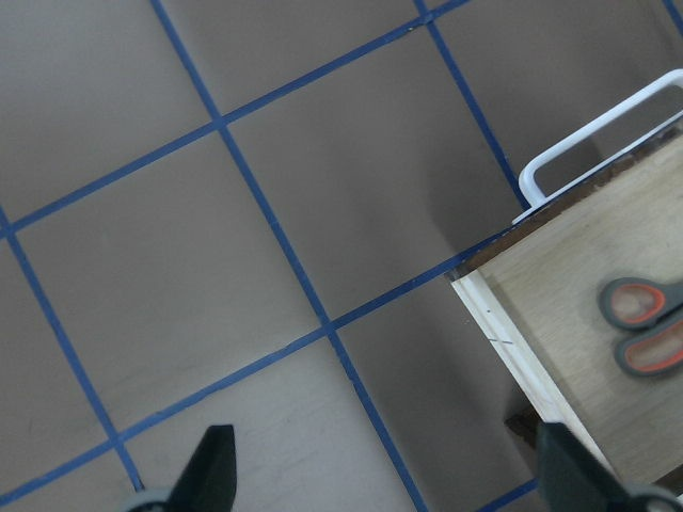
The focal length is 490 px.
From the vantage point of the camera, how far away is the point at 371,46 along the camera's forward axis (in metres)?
0.520

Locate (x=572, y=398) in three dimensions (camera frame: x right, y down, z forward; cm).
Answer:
(17.7, 11.2, 38.6)

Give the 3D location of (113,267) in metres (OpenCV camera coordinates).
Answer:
(-0.237, 0.012, 0.503)

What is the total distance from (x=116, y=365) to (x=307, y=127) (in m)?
0.311

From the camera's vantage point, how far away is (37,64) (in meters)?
0.509

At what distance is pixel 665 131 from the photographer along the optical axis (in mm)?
355

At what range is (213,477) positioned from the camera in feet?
0.400

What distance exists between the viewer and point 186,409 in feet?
1.637

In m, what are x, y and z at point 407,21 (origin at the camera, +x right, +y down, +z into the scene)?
(0.064, -0.247, 0.522)

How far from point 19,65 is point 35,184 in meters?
0.126

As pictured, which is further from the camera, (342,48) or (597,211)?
(342,48)

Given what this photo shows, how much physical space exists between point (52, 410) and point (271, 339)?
0.230 meters

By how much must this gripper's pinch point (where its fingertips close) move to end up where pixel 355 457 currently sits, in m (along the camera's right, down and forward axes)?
(-0.002, 0.147, 0.342)

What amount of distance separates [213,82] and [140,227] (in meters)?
0.168

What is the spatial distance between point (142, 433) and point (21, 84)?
1.246ft

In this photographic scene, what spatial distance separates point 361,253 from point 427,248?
0.069 meters

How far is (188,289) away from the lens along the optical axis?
50.4cm

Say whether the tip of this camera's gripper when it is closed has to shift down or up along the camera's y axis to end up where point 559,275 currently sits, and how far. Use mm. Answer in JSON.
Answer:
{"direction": "up", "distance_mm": 42}

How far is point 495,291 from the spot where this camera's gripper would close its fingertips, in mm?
263

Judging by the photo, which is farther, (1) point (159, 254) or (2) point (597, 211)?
(1) point (159, 254)

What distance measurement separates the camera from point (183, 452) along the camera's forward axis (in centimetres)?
49.7

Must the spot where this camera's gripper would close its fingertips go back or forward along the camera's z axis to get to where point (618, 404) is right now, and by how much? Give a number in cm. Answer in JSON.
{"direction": "forward", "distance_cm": 22.4}

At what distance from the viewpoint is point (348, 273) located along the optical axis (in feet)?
1.670

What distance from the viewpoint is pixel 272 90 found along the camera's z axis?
515 mm
